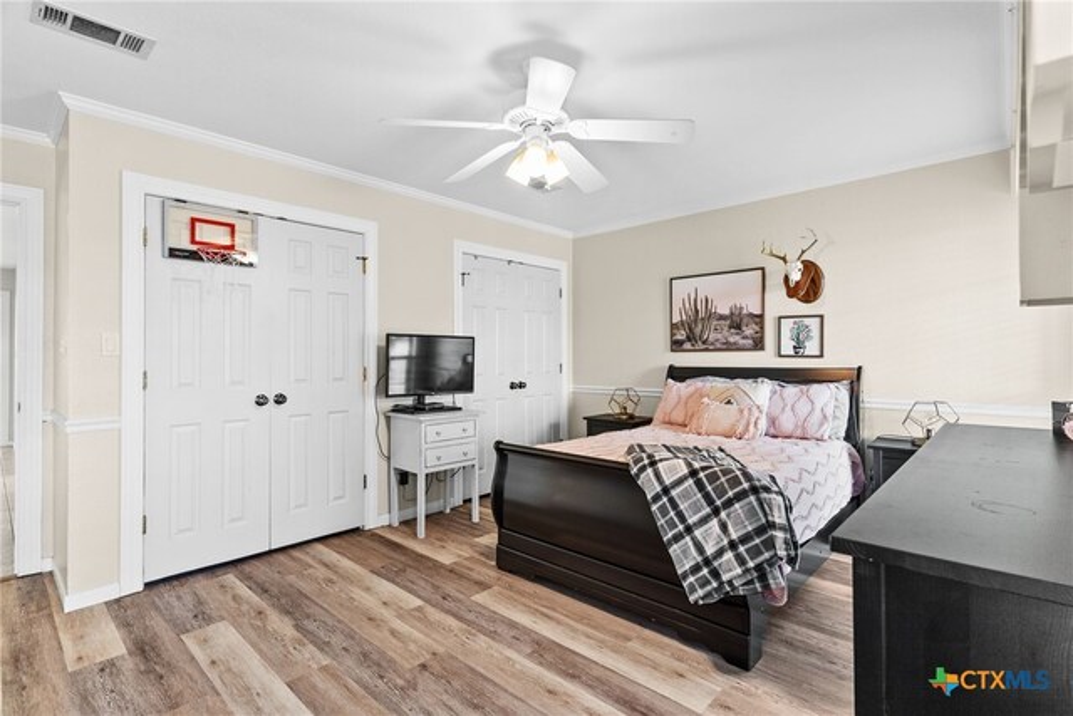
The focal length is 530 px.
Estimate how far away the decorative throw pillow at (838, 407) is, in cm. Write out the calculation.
Edge pixels: (840, 382), (840, 439)
Real span ~ 38.6 cm
Span in pixels = 439 - 382 = 57 px
Distance = focal length * real span / span in pixels = 530 * 38.6 / 57 = 358.9 cm
